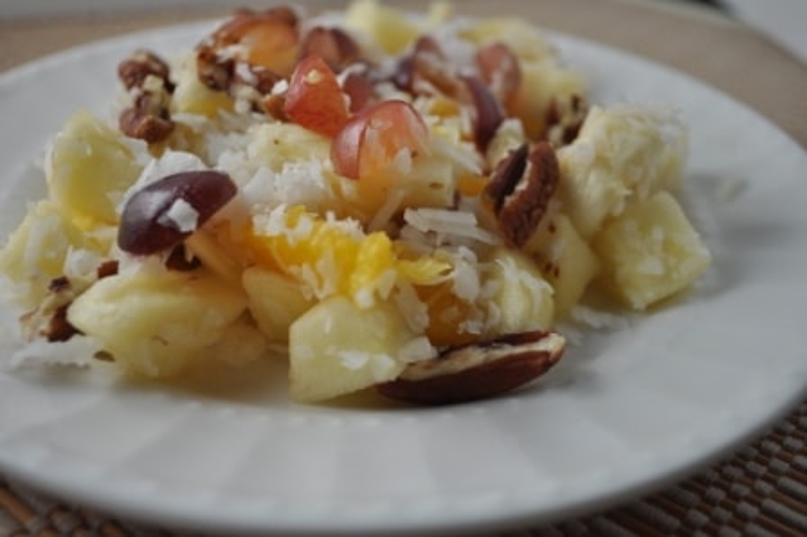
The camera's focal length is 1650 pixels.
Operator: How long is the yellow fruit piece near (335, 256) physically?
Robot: 31 millimeters
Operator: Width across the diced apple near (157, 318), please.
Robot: 18 millimeters
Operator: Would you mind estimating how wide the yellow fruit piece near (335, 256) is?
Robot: 13 millimeters
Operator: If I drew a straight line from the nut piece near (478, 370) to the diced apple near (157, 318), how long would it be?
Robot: 52 millimeters
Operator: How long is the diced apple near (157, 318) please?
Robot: 28 millimeters
